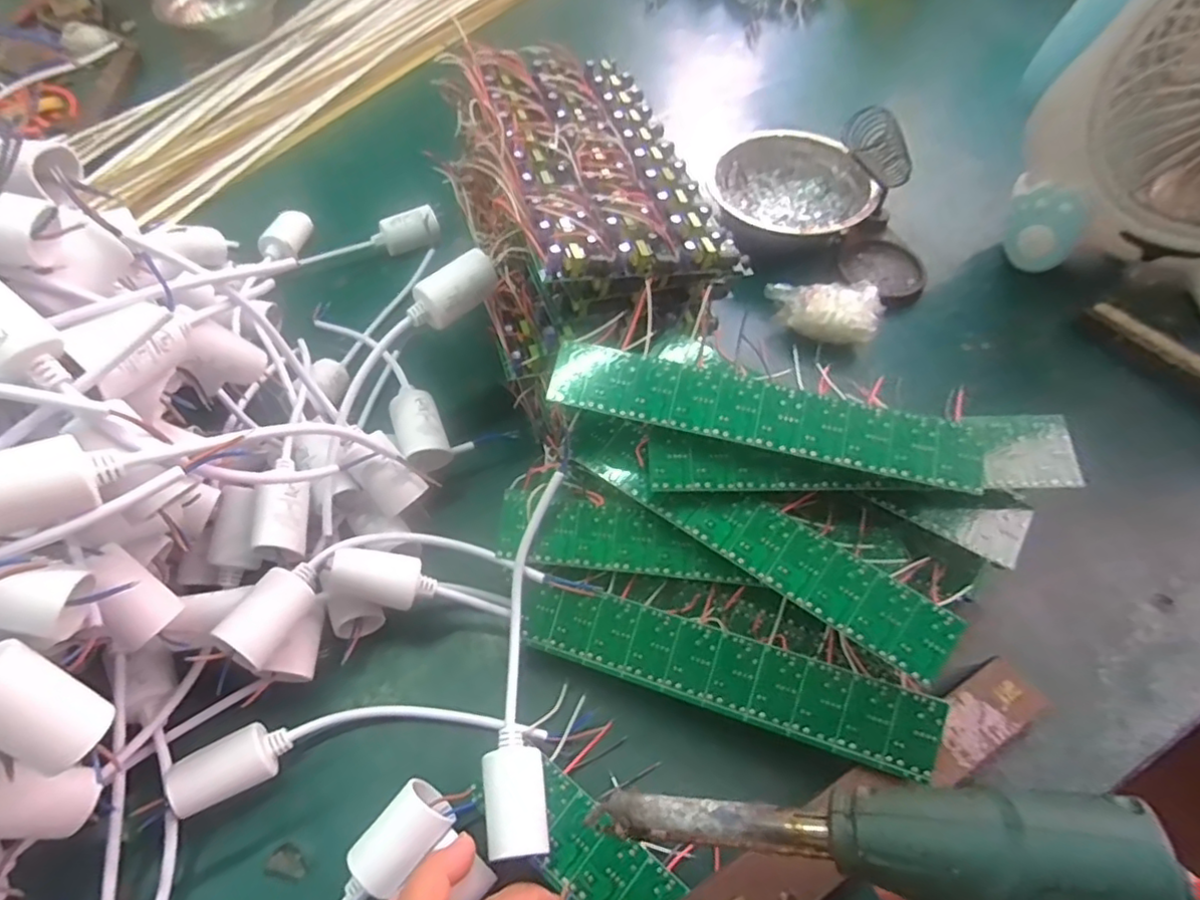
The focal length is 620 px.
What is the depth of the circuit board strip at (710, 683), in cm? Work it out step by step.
Opposite edges: (524, 609), (940, 744)
Physical size: about 21.5 cm
Apparent size = sqrt((940 - 524)^2 + (744 - 609)^2) = 437 px
Depth = focal length * physical size / apparent size = 620 * 21.5 / 437 = 30.5 cm
